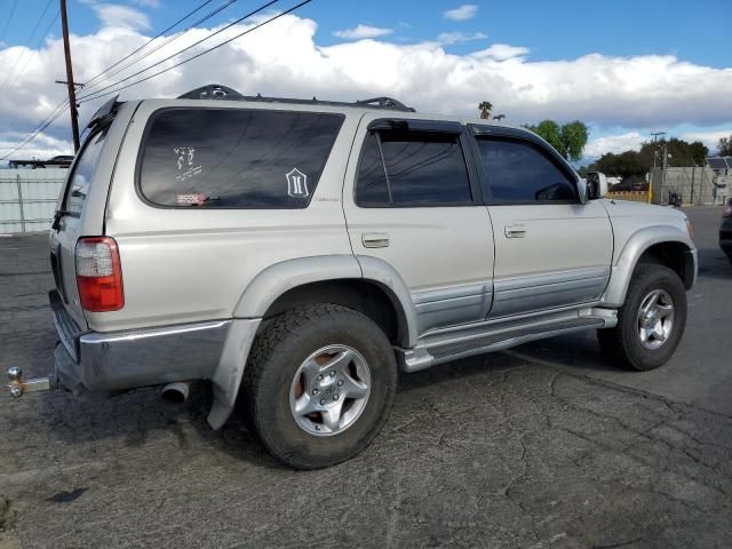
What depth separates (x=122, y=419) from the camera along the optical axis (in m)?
4.04

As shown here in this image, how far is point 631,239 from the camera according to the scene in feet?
15.2

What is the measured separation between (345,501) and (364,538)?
1.06ft

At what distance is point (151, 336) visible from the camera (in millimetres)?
2799

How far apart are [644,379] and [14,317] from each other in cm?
685

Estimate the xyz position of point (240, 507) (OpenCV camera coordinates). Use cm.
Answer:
(-59, 110, 290)

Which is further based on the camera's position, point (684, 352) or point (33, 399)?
point (684, 352)

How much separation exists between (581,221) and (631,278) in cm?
72

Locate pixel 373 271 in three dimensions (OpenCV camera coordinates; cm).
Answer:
(4, -2, 330)

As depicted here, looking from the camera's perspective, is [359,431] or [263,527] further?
[359,431]

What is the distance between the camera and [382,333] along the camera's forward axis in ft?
11.1

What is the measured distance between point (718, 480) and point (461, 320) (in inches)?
62.2

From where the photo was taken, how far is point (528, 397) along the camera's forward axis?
14.2 feet

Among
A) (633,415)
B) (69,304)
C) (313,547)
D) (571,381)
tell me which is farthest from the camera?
(571,381)

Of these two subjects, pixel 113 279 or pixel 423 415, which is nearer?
pixel 113 279

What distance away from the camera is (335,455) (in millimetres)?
3262

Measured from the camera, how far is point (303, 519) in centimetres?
279

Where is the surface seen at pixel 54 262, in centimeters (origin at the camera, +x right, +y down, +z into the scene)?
(-189, -7, 372)

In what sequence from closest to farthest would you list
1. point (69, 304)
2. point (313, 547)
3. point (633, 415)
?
point (313, 547), point (69, 304), point (633, 415)

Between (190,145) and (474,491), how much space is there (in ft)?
7.21

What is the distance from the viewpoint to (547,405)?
416cm

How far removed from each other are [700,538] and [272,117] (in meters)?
2.82

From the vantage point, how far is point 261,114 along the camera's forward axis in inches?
128
